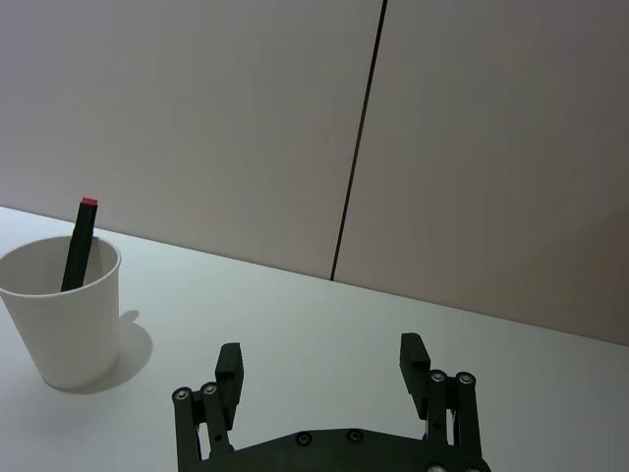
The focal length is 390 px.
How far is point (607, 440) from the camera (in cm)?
37.9
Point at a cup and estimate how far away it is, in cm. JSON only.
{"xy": [64, 313], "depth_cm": 29.3}
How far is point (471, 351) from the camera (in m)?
0.455
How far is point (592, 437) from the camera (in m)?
0.379
